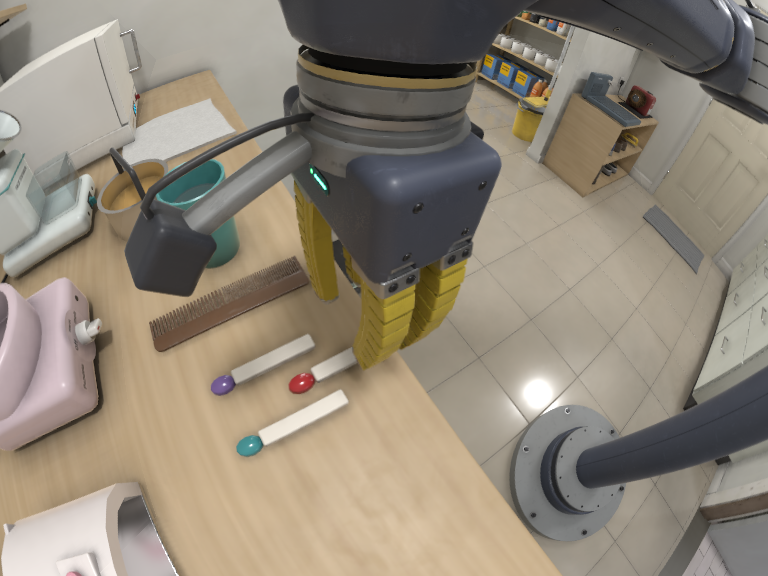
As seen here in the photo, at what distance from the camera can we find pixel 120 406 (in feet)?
0.78

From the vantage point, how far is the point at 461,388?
1.19 metres

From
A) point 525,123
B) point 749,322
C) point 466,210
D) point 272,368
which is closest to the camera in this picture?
point 466,210

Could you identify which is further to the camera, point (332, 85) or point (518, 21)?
point (518, 21)

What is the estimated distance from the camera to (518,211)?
5.921 feet

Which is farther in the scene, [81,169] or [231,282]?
[81,169]

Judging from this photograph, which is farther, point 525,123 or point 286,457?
point 525,123

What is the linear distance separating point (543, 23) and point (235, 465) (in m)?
3.36

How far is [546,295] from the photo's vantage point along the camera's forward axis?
1.48 meters

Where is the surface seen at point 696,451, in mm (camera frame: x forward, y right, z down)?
(461, 704, 368)

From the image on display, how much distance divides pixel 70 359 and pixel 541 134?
2.53 m

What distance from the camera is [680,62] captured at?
4.60 inches

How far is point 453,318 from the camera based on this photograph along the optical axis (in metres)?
1.36

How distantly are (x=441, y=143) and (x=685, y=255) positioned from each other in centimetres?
286.7

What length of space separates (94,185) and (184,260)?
52.4 cm

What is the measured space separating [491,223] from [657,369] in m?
1.20

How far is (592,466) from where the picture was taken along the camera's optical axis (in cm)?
81.8

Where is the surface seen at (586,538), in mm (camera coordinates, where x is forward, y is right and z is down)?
(856, 760, 940)

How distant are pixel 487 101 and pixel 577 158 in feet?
4.08

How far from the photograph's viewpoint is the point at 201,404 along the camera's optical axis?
0.836ft

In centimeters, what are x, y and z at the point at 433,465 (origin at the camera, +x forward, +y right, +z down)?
(24.8, 4.1, 14.5)

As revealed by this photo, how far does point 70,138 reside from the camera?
375 mm

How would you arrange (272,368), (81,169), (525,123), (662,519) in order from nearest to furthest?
(272,368)
(81,169)
(662,519)
(525,123)
